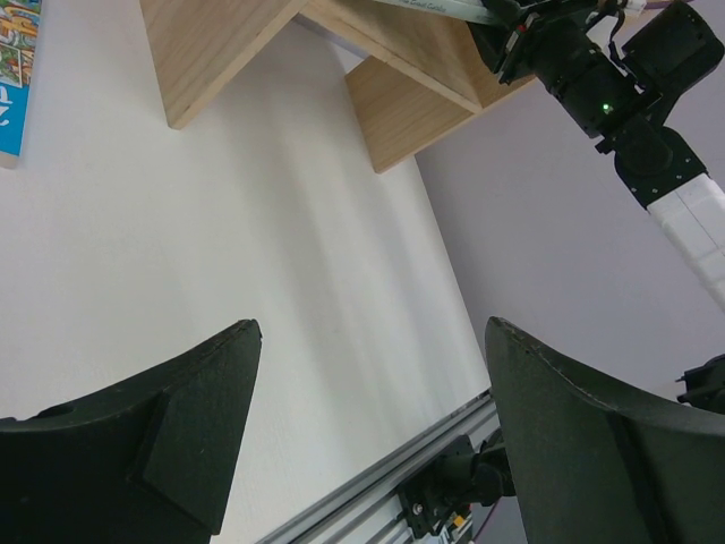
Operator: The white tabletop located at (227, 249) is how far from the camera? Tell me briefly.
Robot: Measured from the camera, the white tabletop located at (227, 249) is 48.8 centimetres away.
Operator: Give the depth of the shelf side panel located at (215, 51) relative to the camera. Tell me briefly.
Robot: The camera sees the shelf side panel located at (215, 51) at a depth of 43.0 centimetres.
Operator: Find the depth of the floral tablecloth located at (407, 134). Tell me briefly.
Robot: This image doesn't seem to have a floral tablecloth in it.
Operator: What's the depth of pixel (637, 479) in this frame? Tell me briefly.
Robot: The range from the camera to pixel (637, 479) is 6.3 centimetres.
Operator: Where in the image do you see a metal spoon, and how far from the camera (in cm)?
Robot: I can't answer that: there isn't a metal spoon in the photo.
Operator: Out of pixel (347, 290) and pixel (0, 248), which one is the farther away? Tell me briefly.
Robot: Of pixel (347, 290) and pixel (0, 248), the one farther from the camera is pixel (347, 290).
